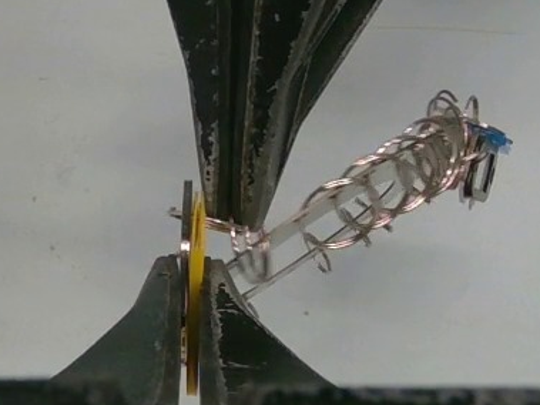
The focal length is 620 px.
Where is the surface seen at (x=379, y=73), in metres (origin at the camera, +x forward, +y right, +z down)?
(0.425, 0.073, -0.088)

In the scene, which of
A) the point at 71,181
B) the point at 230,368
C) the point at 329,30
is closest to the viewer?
the point at 230,368

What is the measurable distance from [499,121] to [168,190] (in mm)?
235

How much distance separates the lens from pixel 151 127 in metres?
0.478

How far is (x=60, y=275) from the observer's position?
1.619ft

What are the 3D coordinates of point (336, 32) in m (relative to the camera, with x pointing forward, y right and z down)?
(0.155, 0.016, -0.043)

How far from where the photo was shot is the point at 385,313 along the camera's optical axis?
0.411m

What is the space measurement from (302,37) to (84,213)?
1.340 ft

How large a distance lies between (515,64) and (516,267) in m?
0.126

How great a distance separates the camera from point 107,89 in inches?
19.43

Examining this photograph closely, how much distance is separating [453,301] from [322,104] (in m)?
0.156

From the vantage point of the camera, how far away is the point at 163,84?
0.478 metres

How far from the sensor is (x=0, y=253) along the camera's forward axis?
1.689 ft

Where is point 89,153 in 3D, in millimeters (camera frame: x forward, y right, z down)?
(494, -150, -41)

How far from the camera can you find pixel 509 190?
39.5 cm

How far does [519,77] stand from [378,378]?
21.0 cm

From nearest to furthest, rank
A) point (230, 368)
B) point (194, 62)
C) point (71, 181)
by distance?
point (230, 368) → point (194, 62) → point (71, 181)

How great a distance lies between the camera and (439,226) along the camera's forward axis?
40.6 centimetres

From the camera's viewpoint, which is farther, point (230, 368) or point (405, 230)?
point (405, 230)

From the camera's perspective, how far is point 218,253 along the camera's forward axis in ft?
1.462

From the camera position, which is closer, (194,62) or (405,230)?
(194,62)

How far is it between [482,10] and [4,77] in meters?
0.394

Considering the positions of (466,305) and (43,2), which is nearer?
(466,305)
